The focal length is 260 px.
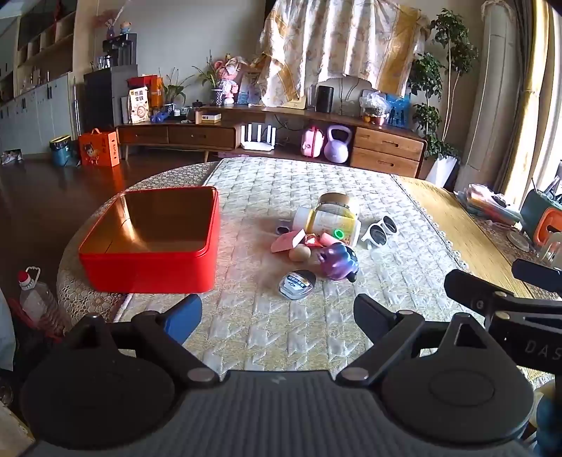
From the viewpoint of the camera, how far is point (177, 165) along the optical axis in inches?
78.34

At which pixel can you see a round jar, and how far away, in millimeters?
(334, 200), 420 millimeters

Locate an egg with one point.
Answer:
(299, 253)

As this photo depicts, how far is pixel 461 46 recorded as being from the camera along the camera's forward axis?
1144mm

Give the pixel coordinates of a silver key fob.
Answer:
(297, 285)

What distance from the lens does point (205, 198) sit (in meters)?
0.439

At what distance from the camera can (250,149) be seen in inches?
75.19

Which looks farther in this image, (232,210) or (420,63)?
(420,63)

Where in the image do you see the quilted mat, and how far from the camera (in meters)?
(281, 183), 0.625 meters

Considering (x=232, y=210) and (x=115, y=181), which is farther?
(x=115, y=181)

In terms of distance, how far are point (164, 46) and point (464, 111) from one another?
101.39 inches

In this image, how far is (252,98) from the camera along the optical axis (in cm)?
190.4

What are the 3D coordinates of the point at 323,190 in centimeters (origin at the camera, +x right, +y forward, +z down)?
(10.8, 61.2, -10.5)

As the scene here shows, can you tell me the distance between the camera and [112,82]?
1670 mm

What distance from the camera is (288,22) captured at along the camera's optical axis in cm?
146.9

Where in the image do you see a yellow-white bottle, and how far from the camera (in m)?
(330, 221), 0.410 m

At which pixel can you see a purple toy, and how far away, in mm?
(337,262), 332 mm

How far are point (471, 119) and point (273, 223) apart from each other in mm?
1990

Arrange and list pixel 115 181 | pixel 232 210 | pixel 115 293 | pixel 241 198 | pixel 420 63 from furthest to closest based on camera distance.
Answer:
pixel 115 181, pixel 420 63, pixel 241 198, pixel 232 210, pixel 115 293

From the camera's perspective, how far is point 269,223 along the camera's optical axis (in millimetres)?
472

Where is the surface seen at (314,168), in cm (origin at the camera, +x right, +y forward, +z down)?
(10.4, 72.6, -18.7)

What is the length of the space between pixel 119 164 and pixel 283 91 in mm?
1553

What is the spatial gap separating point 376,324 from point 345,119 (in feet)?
6.144
